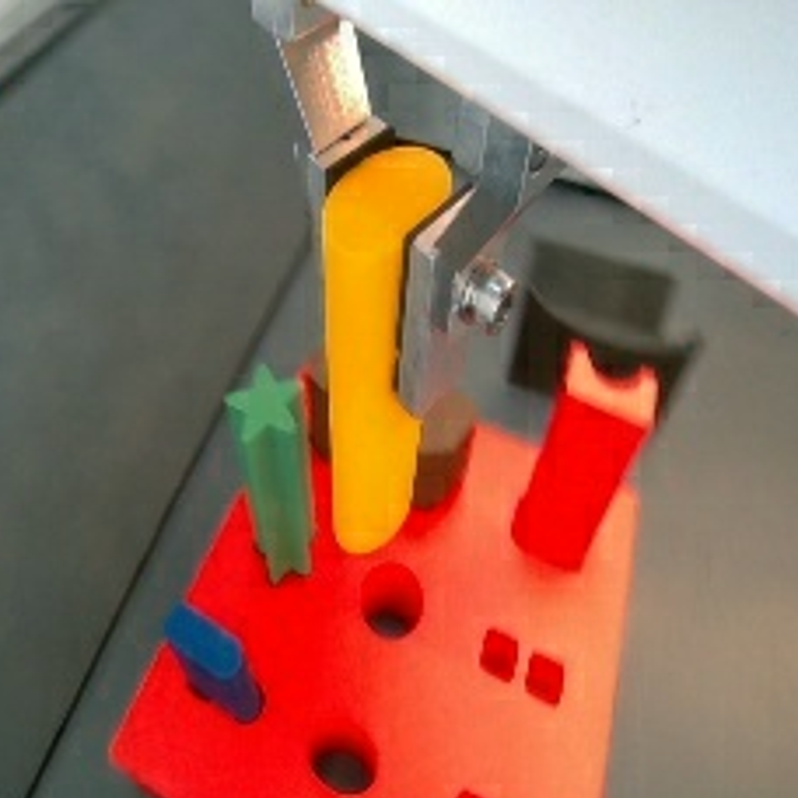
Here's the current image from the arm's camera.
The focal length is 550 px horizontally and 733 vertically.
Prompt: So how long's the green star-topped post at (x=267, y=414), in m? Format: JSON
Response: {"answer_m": 0.101}

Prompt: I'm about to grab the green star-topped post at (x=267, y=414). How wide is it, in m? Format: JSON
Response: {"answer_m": 0.028}

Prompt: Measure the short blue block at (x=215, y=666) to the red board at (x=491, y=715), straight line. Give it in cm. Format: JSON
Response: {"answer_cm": 14.1}

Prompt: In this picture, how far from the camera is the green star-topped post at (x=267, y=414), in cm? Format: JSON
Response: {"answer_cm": 24.3}

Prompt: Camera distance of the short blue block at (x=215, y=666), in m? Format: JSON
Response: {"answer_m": 0.243}

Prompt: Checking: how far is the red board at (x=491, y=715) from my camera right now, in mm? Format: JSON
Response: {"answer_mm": 281}

